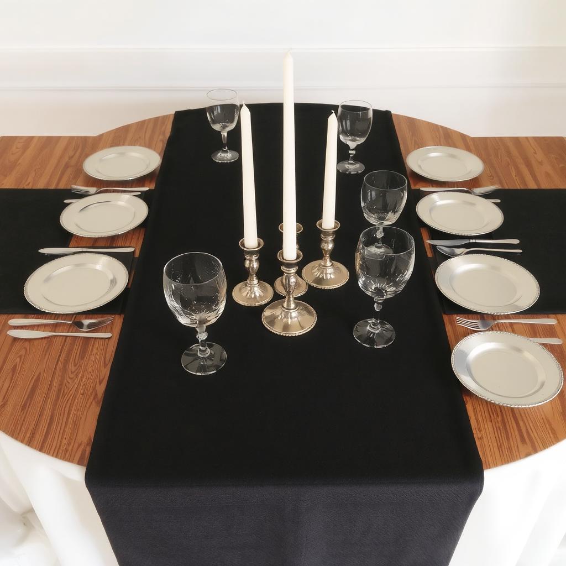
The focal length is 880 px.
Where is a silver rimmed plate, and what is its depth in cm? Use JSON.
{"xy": [507, 368], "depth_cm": 140.7}
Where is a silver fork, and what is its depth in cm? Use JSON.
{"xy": [74, 323], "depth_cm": 151.9}
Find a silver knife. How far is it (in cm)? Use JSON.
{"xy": [46, 334], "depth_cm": 150.1}
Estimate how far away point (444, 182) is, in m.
1.912
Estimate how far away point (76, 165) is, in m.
2.017
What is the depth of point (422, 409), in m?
1.360
